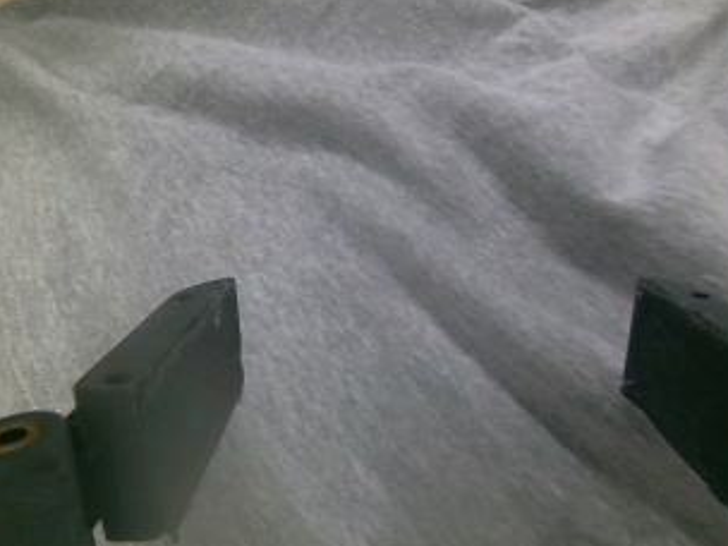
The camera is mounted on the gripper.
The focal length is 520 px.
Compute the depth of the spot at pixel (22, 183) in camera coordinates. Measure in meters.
0.199
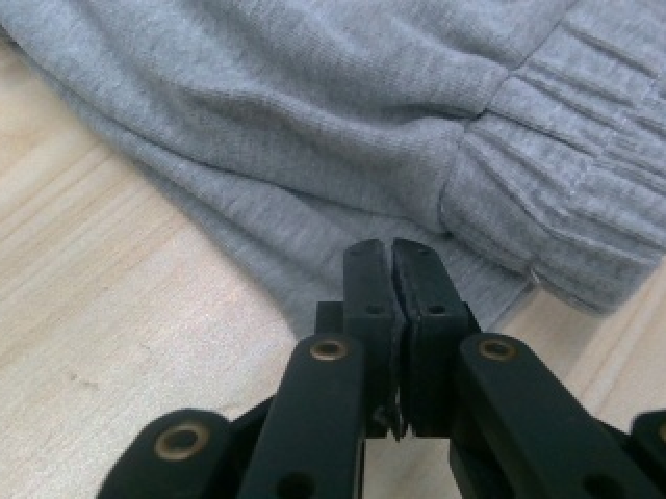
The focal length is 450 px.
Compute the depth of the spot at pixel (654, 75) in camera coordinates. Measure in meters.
0.092
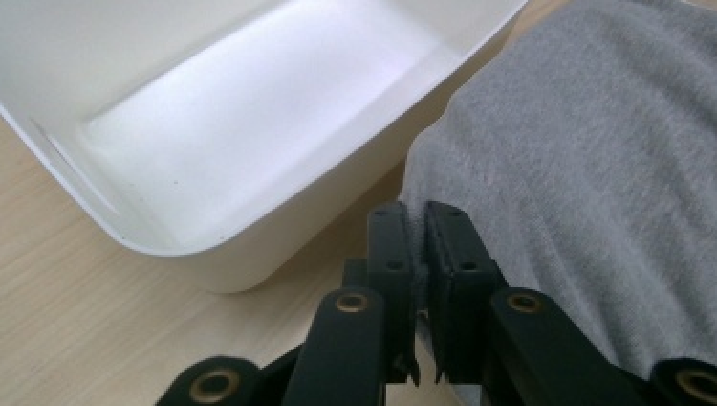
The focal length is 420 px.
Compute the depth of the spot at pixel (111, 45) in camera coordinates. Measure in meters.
0.282
